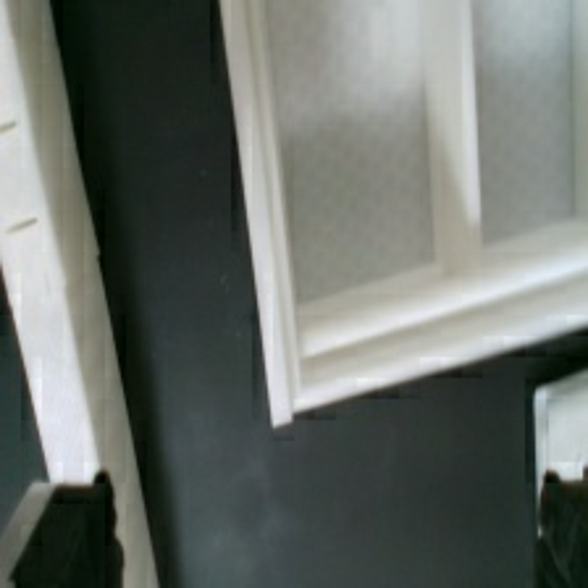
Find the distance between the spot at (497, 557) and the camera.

20.9 cm.

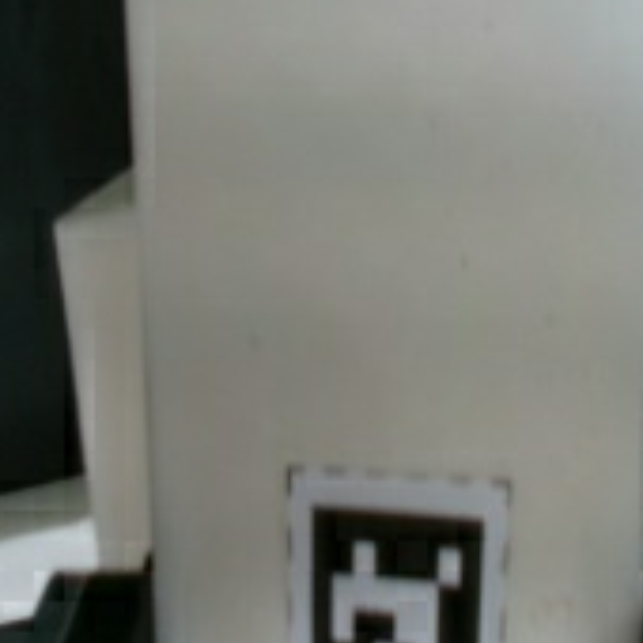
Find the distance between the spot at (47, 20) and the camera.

24.4 cm.

